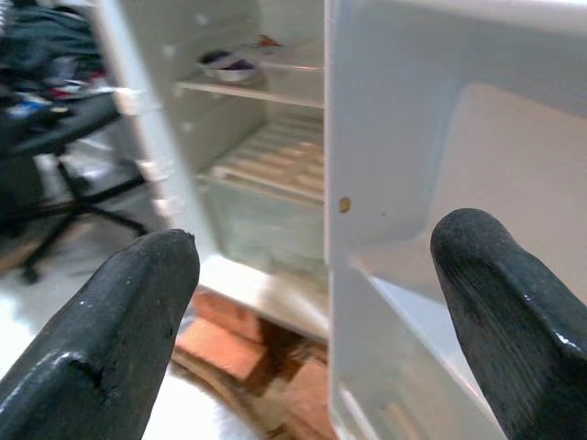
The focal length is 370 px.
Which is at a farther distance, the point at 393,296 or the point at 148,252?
the point at 393,296

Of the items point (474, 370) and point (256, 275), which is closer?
point (474, 370)

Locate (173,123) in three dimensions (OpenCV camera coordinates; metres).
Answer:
(-0.200, -0.159, 0.620)

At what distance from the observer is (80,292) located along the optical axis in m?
0.066

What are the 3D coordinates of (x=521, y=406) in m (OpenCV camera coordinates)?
(0.041, 0.034, 0.066)

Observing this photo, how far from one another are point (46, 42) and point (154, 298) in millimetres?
1234

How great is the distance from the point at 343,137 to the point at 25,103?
1.019m

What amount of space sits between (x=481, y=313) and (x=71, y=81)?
1.236 meters

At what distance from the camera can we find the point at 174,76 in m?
0.592

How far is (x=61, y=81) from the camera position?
1.023 m

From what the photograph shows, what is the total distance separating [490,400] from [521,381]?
0.045ft

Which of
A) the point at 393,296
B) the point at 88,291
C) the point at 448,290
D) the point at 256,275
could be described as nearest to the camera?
the point at 88,291

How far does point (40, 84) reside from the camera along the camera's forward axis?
99.4 centimetres

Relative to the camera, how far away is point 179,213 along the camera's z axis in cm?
70.5

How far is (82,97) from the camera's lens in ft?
3.406

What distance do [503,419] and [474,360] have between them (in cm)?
1.2

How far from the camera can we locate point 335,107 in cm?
24.5

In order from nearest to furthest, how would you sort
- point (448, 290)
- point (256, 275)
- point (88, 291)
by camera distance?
point (88, 291) < point (448, 290) < point (256, 275)

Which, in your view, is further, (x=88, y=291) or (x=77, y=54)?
(x=77, y=54)

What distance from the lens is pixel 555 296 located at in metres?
0.062

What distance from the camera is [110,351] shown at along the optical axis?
0.058m

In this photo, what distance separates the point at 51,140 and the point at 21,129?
0.218 ft

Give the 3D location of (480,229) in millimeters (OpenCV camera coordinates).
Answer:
(43, 3, 84)
